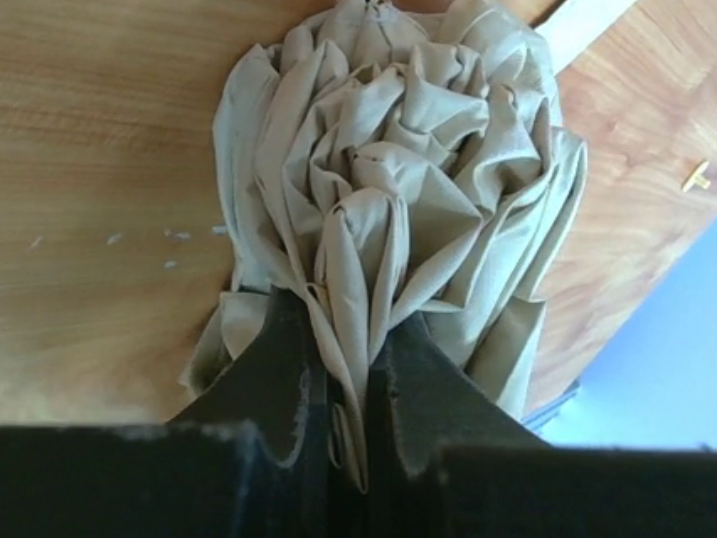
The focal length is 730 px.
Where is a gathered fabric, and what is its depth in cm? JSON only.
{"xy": [401, 160], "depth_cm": 10.8}
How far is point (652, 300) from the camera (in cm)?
69.8
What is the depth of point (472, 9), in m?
0.130
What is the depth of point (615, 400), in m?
0.717
